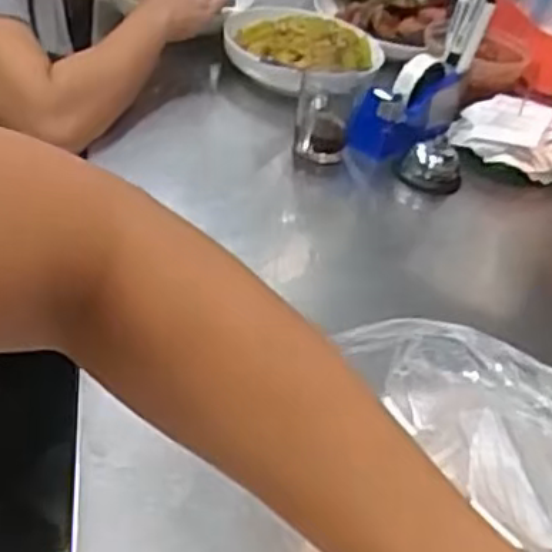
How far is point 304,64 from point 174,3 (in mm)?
195

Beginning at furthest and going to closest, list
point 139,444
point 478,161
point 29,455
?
1. point 29,455
2. point 478,161
3. point 139,444

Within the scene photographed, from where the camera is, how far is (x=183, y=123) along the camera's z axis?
3.735 feet

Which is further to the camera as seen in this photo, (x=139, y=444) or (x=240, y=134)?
(x=240, y=134)

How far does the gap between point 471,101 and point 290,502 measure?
976 millimetres

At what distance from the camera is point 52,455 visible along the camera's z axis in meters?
1.492

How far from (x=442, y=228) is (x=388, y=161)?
125mm

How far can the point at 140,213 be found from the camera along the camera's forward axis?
0.973ft

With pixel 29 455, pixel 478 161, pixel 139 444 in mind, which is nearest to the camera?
pixel 139 444

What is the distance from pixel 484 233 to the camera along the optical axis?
3.860 feet

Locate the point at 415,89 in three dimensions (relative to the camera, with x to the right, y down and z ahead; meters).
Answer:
(0.173, -0.237, 1.131)

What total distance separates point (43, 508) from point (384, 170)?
2.814ft

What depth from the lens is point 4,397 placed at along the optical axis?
1504 millimetres

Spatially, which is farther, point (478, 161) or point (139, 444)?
point (478, 161)

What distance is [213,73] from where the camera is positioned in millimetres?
1230

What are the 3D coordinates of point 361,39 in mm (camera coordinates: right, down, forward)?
(119, -338, 1261)

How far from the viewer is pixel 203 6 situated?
1197 millimetres

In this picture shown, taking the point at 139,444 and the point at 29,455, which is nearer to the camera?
the point at 139,444

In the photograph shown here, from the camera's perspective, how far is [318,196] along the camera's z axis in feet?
3.651

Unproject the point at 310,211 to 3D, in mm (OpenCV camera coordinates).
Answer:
(41, -82, 1125)

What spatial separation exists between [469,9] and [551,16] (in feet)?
0.553

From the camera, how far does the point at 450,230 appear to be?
3.889 feet

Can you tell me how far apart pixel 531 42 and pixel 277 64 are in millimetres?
370
